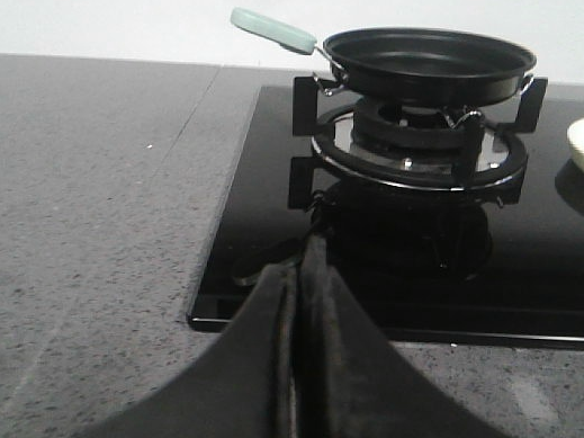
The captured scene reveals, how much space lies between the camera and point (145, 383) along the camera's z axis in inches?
9.45

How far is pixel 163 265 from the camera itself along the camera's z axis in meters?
0.317

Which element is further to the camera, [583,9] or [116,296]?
[583,9]

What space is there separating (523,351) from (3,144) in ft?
1.375

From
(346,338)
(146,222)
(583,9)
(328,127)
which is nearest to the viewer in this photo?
(346,338)

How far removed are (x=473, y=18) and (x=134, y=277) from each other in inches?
22.05

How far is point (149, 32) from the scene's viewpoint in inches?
27.53

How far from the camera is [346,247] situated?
33.4cm

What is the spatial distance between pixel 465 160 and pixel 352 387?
0.369 m

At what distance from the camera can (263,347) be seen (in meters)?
0.084

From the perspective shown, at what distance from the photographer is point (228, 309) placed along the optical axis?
0.920ft

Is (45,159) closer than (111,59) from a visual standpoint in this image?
Yes

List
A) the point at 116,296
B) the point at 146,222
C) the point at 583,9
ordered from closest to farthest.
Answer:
the point at 116,296 → the point at 146,222 → the point at 583,9

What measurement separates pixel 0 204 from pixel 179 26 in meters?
0.401

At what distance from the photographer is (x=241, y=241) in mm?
337

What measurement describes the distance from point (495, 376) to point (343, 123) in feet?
0.971

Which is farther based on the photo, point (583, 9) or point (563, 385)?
point (583, 9)

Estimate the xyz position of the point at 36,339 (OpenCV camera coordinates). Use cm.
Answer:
(-11.7, 5.5, 26.2)

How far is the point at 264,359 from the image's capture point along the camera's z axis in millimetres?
80

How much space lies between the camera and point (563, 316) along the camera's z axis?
0.281 meters

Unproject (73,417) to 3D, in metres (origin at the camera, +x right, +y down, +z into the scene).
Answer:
(-0.084, 0.076, 0.224)

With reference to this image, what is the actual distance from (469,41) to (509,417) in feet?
1.179

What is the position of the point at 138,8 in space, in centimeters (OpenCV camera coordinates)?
(-19.2, -26.4, 68.5)
